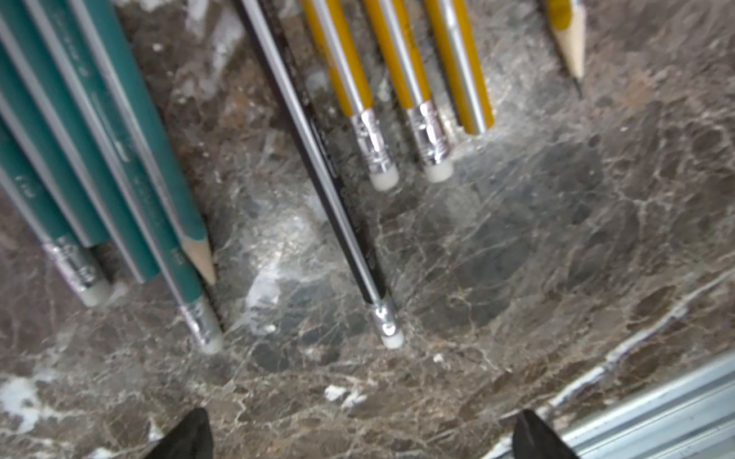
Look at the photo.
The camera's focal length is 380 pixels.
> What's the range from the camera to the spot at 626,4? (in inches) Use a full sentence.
From the viewpoint of this photo, the spot at 626,4 is 3.3 inches away.
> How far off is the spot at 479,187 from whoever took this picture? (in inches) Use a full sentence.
The range from the camera to the spot at 479,187 is 4.1 inches.
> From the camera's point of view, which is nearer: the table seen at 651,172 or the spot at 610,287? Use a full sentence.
Measured from the camera, the closer of the table seen at 651,172 and the spot at 610,287 is the table seen at 651,172.
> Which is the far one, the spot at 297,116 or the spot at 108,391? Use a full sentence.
Out of the spot at 297,116 and the spot at 108,391, the one further from the camera is the spot at 108,391.
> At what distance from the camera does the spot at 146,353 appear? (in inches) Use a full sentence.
The spot at 146,353 lies at roughly 4.6 inches from the camera.
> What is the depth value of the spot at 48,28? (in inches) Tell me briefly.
The spot at 48,28 sits 2.7 inches from the camera.
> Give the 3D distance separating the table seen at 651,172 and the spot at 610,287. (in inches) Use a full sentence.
The distance from the table seen at 651,172 to the spot at 610,287 is 1.5 inches.
